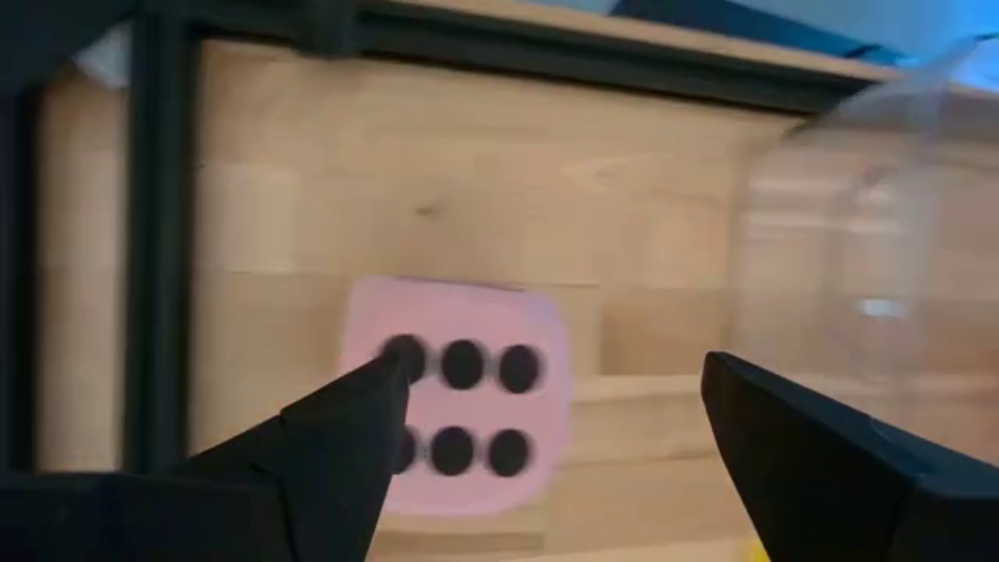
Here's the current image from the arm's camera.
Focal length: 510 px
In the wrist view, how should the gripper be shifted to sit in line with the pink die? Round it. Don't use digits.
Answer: left: one inch; down: three inches
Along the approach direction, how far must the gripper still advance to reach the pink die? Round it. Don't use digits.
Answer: four inches
